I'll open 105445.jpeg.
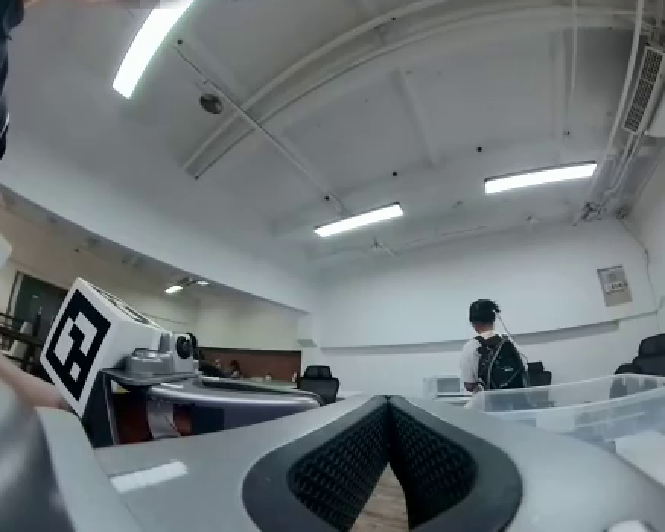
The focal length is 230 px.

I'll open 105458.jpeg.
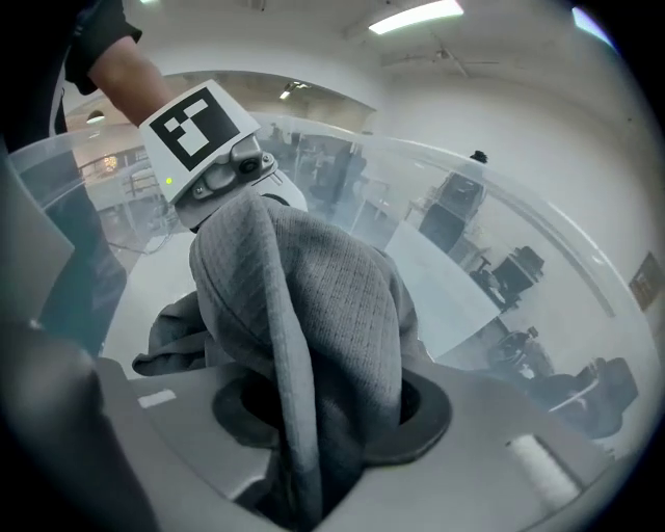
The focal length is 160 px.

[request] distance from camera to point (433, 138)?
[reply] Approximately 191 centimetres.
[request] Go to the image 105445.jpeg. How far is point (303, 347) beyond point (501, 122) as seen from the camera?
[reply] 267 centimetres more distance.
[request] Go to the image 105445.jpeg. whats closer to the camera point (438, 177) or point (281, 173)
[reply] point (438, 177)
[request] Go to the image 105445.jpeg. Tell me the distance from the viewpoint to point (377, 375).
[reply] Depth: 352 centimetres.
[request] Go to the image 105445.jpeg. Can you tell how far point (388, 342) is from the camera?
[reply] The camera is 357 centimetres from point (388, 342).
